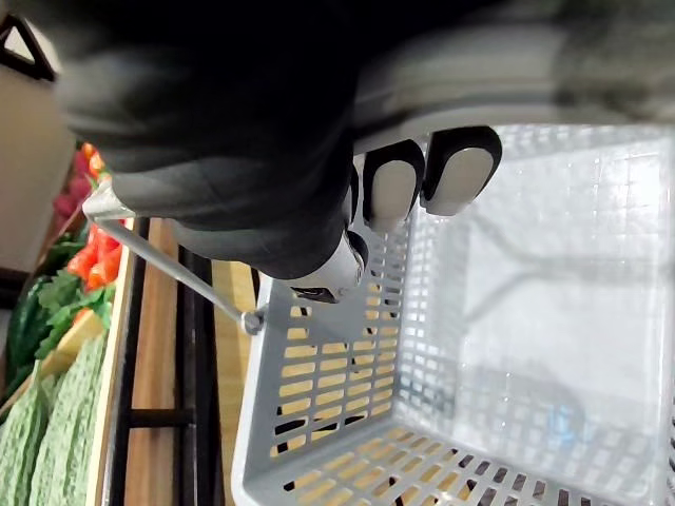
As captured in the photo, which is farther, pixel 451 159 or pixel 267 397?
pixel 267 397

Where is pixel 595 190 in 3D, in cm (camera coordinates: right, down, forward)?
(21.9, -6.0, 25.9)

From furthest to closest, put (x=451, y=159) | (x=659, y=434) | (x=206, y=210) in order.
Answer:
(x=659, y=434), (x=451, y=159), (x=206, y=210)

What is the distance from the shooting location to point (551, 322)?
0.269 metres

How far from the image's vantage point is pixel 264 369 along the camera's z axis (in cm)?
23.7

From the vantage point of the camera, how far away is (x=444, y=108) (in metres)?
0.068

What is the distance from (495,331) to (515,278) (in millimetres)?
52

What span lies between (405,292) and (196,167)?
32.3 cm

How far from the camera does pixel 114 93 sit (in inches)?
1.71

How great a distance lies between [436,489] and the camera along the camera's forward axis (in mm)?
229

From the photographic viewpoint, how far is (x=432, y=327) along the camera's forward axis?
1.086 feet

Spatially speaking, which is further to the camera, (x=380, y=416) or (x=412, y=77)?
(x=380, y=416)

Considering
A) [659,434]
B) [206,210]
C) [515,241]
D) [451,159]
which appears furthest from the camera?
[515,241]

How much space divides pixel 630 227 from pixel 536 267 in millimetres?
70

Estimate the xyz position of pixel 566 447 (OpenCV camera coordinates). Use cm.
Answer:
(18.9, 14.5, 24.8)

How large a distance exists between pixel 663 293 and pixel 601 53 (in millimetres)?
267

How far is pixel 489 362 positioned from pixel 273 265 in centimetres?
28.3

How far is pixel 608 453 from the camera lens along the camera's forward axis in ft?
0.762

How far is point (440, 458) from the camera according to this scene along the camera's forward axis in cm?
27.2

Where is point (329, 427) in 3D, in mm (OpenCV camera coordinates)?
(1, 147, 285)

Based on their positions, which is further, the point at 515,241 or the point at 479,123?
the point at 515,241

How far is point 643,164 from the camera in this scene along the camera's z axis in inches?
9.44

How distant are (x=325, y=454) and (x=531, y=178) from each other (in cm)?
30.1
